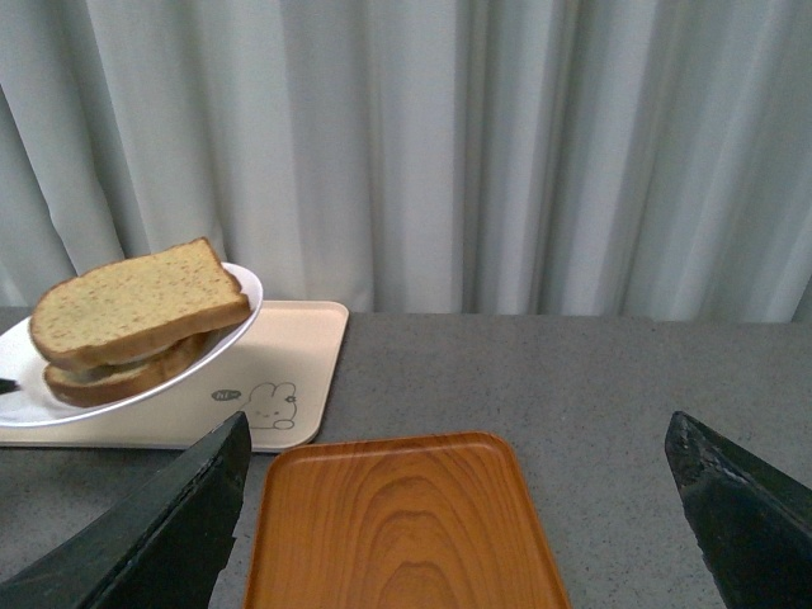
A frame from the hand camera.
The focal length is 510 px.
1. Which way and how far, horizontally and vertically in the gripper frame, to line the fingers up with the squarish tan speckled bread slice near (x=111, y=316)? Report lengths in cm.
left by 21.7 and down by 11.1
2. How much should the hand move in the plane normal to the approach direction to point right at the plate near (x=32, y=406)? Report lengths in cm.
left by 27.9 and down by 17.2
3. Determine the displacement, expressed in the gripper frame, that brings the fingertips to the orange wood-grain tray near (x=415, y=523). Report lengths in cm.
left by 0.1, down by 27.6 and forward by 18.5
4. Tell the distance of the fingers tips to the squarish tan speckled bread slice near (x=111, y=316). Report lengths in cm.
33.3
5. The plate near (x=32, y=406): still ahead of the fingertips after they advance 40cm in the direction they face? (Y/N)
N
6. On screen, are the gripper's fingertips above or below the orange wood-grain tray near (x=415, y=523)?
above
